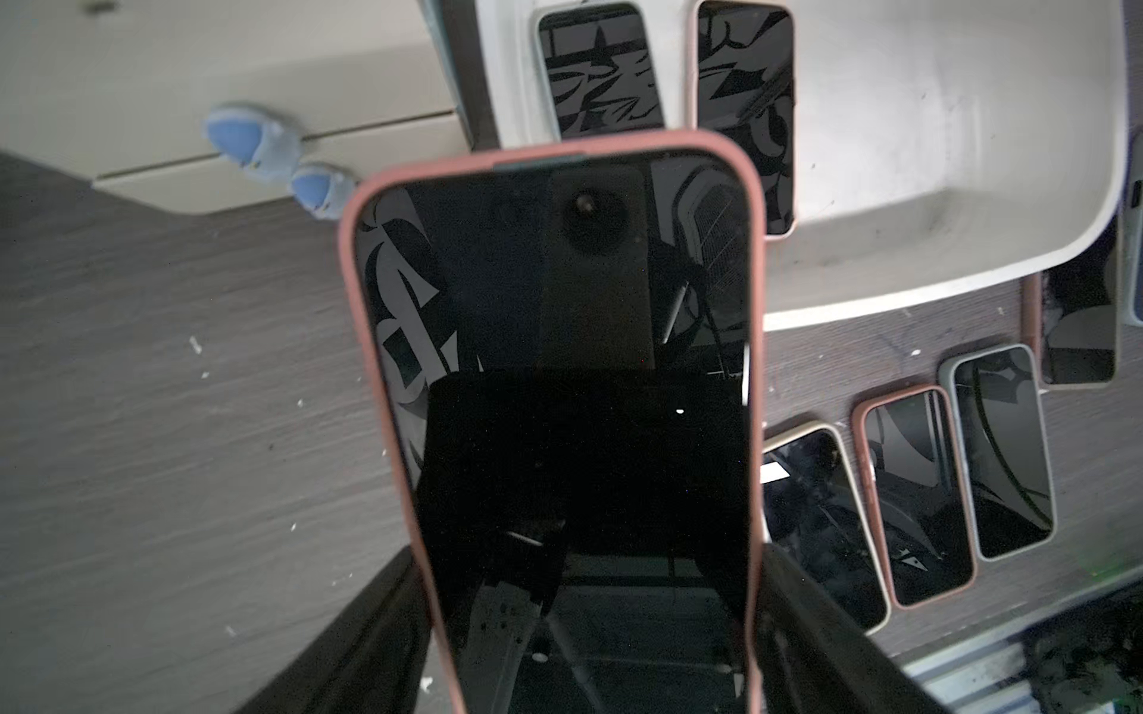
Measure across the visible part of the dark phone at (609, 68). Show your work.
True size ≈ 6.5 cm
Edges: (548, 81), (650, 60)
Size in the image = sqrt((650 - 548)^2 + (81 - 60)^2) = 104 px
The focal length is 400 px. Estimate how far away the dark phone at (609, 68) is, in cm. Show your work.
Distance from the camera = focal length * true size / size in the image = 400 * 6.5 / 104 = 25.0 cm
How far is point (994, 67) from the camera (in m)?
0.27
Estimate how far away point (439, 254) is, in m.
0.08
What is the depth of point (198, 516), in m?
0.24
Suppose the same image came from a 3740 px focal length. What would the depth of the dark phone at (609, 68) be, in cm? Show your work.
Distance from the camera = focal length * true size / size in the image = 3740 * 6.5 / 104 = 233.8 cm
